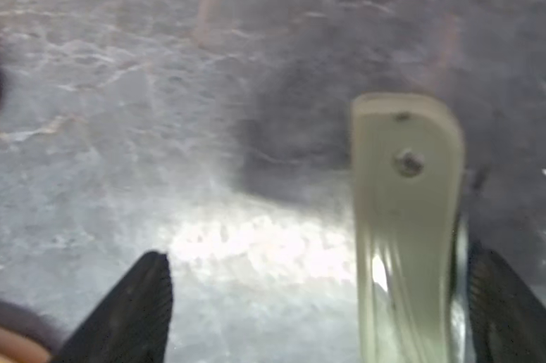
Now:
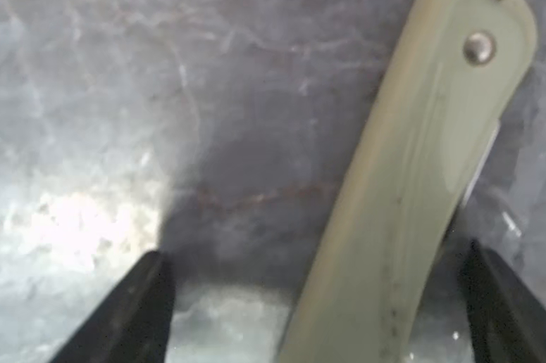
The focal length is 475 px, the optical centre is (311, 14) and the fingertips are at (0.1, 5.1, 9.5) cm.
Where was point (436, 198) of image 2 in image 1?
[422, 304]
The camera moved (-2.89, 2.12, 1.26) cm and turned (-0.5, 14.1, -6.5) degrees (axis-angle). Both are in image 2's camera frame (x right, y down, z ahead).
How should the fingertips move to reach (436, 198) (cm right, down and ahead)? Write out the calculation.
In image 1: (422, 304)
Lens distortion: small
With the camera's turn undone = (422, 304) rotated by (0.5, -14.1, 6.5) degrees = (271, 297)
Parallax in x = 271 - 436 = -165 px
Pixels from centre = 271 - 311 = -40 px
Depth = (focal length · move right - pixels from centre · move ahead) / parallax = (475 · (-2.89) - (-40) · 1.26) / (-165) = (-1372.75 - (-50.4)) / (-165) = -1322.35 / (-165) = 8.0 cm
Right of the camera ≈ 2.1 cm
Down from the camera ≈ 2.9 cm
Offset = (right, down, depth) - fingertips = (2.1, 2.9, 8.0) - (0.1, 5.1, 9.5) = (2.0, -2.2, -1.5) cm
Between the fingers? no
